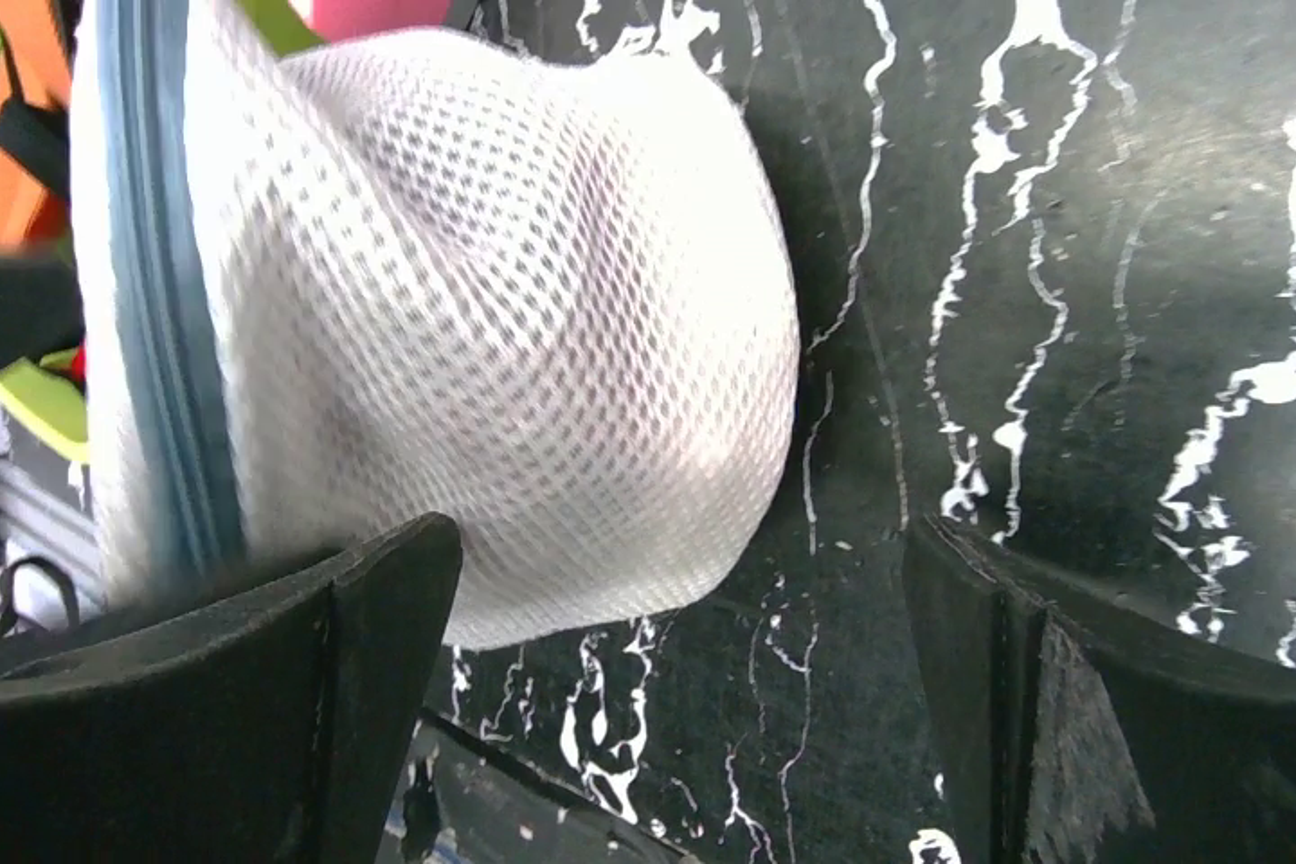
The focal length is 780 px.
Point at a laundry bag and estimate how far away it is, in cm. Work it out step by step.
Pixel: (436, 287)
Edge pixels: (81, 291), (794, 377)
Apparent size = √((794 − 81)² + (377 − 291)²) = 718 px
Actual size ≈ 12.9 cm
Distance from the camera = focal length × actual size ÷ apparent size = 780 × 12.9 ÷ 718 = 14.0 cm
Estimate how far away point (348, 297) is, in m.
0.123
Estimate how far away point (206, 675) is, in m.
0.075
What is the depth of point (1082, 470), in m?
0.188
